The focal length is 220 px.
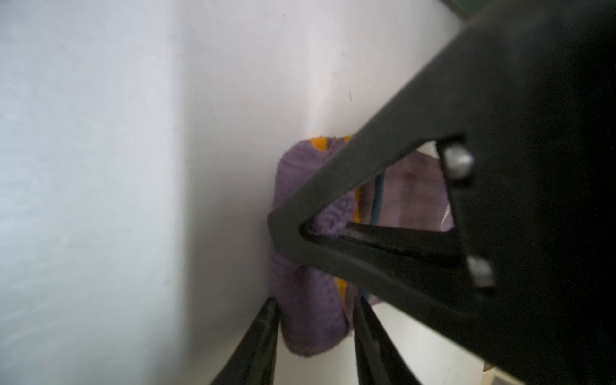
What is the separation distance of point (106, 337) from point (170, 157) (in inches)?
2.06

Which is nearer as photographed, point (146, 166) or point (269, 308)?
point (146, 166)

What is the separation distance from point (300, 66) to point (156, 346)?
0.11 meters

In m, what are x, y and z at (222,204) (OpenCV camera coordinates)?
(-0.033, 0.006, 0.078)

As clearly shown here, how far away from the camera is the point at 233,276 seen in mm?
85

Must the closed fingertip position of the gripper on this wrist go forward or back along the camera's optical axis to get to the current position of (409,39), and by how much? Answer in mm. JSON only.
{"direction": "forward", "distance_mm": 41}

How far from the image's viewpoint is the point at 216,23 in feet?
0.22

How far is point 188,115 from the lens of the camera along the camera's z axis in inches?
2.64

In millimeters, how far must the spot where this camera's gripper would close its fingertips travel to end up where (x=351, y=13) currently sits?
129

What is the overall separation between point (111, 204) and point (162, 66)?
0.127 ft

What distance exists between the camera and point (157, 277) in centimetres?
6.9

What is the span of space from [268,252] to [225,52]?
0.236 feet

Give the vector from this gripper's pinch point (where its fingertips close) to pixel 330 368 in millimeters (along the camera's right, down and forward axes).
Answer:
(11, 54, 39)

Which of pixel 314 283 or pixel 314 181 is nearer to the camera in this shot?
pixel 314 181

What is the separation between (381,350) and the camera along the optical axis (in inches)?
2.56

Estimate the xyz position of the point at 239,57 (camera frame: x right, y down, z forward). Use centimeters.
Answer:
(-2.6, -4.2, 7.4)

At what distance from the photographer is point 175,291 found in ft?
0.24

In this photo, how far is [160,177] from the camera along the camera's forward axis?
0.07m

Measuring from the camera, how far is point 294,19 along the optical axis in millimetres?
84

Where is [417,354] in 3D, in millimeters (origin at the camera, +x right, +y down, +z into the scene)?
(107, 164, 226)

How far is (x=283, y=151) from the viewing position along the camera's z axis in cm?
9.0

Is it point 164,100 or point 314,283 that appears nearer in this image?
point 164,100

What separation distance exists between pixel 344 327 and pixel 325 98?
3.71 inches

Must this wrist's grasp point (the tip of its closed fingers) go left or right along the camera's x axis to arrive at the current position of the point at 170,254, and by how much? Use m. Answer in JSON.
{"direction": "left", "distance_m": 0.046}

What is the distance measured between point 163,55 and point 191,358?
0.10 metres
